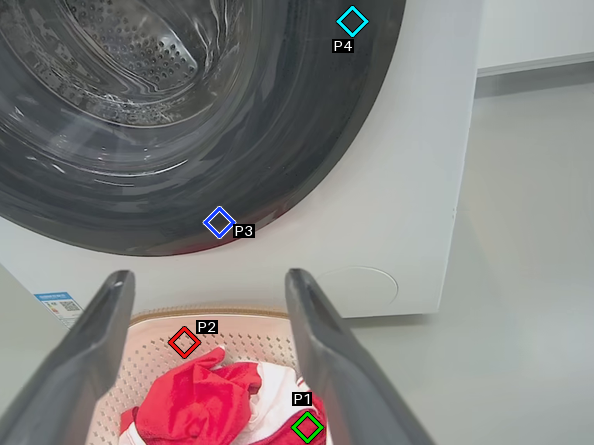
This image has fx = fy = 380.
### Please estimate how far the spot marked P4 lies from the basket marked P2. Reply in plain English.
In the real scene, the spot marked P4 and the basket marked P2 are separated by 16.1 inches, point to point.

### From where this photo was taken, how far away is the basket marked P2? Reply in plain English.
The basket marked P2 appears at a camera distance of 19.5 inches.

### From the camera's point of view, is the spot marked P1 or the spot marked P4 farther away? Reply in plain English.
From the camera's viewpoint, the farther of the spot marked P4 and the spot marked P1 is the spot marked P1.

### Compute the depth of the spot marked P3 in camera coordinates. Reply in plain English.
Seen from the camera, the spot marked P3 lies at a depth of 16.5 inches.

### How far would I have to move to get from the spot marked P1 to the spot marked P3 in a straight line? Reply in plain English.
Measured in 3D, the distance from the spot marked P1 to the spot marked P3 is 9.8 inches.

